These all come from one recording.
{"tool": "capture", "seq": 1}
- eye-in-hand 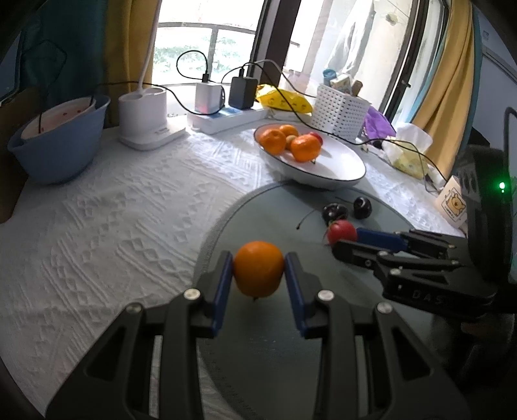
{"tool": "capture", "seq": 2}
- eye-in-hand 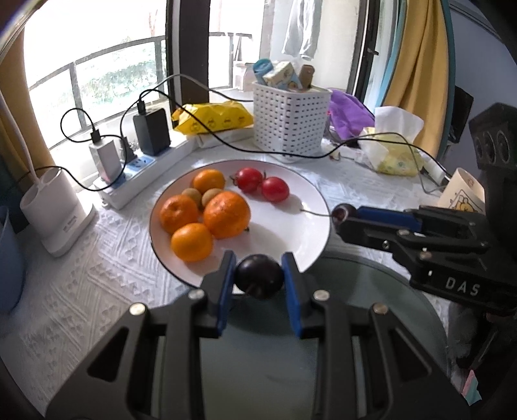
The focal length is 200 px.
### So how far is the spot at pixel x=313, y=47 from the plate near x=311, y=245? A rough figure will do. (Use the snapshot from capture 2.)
135cm.

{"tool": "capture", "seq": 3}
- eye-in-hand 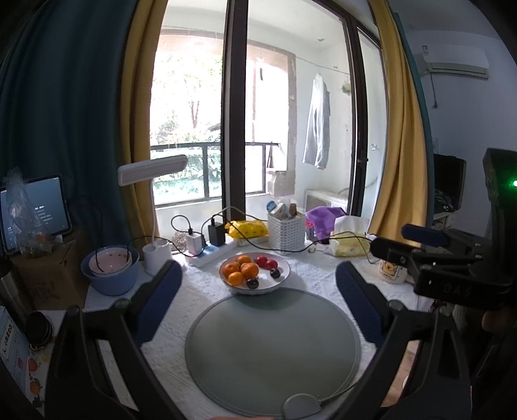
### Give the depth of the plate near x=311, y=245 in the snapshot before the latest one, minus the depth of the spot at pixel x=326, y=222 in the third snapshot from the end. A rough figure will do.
-3cm.

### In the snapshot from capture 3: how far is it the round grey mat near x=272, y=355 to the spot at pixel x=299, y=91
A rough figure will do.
248cm.

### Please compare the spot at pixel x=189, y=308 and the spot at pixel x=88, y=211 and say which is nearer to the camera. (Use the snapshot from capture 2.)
The spot at pixel x=189, y=308.

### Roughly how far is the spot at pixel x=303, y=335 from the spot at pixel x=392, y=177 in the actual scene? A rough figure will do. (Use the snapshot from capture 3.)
108cm.

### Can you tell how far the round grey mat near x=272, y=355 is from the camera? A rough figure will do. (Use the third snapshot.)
26cm.

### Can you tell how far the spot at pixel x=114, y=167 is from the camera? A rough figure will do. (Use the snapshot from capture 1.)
21cm.

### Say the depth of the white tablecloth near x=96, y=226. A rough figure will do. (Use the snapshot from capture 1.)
14cm.

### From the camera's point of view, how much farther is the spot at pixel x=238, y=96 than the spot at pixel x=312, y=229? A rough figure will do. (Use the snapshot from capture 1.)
15cm.

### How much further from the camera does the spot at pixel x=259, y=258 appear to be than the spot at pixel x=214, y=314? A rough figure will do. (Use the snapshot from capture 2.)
4cm.

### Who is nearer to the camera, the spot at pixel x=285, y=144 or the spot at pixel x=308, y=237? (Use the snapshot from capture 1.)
The spot at pixel x=308, y=237.

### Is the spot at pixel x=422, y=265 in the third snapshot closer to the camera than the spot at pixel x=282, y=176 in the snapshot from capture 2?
Yes.

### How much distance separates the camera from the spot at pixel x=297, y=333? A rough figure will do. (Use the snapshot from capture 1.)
12cm.

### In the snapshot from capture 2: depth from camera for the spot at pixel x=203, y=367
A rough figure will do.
11cm.

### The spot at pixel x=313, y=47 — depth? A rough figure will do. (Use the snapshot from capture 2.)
93cm.

